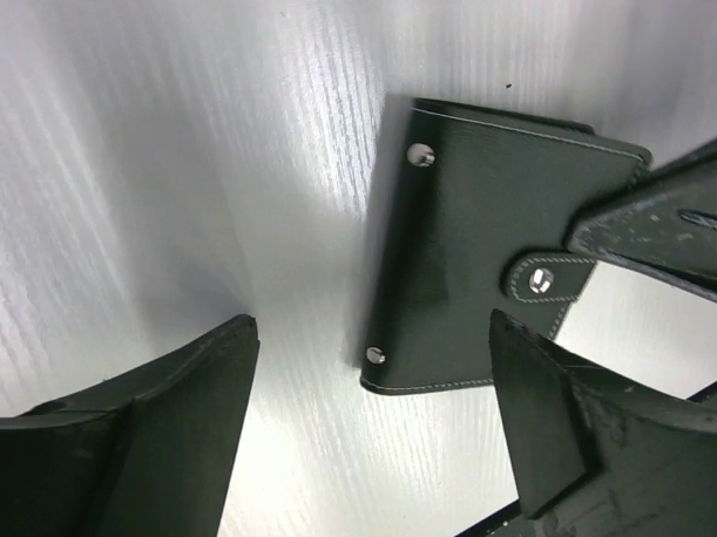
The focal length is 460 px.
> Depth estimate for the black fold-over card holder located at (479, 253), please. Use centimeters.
15.7 cm.
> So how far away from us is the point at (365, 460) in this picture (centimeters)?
20.1 cm.
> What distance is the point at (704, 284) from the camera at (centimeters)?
15.3 cm.
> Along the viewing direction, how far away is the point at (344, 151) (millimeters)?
142 mm.
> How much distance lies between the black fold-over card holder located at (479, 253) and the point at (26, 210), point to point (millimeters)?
131 mm.
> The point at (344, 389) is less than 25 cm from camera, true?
Yes.
